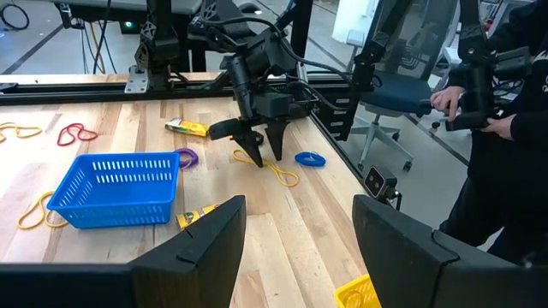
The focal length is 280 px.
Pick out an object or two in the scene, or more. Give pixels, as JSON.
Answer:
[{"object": "person", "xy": [501, 103]}]

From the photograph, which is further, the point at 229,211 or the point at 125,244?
the point at 125,244

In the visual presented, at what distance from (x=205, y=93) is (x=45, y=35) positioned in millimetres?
4143

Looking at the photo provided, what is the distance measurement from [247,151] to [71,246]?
0.300 m

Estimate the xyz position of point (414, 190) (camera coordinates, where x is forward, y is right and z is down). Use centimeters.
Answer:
(184.2, 92.3, 22.4)

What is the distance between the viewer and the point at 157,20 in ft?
1.939

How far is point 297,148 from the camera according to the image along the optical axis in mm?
599

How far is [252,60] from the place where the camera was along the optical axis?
46.6 centimetres

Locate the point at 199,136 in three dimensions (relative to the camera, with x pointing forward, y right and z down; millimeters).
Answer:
(598, -167, -44)

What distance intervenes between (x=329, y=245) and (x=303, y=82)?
48.0 centimetres

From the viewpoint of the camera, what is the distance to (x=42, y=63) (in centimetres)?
284.8

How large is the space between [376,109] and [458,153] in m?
0.993

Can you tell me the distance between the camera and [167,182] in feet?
1.540

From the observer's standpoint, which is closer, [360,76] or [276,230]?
[276,230]

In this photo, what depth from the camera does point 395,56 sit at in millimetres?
2016

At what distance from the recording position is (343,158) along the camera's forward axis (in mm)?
582

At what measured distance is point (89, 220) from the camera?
369 mm
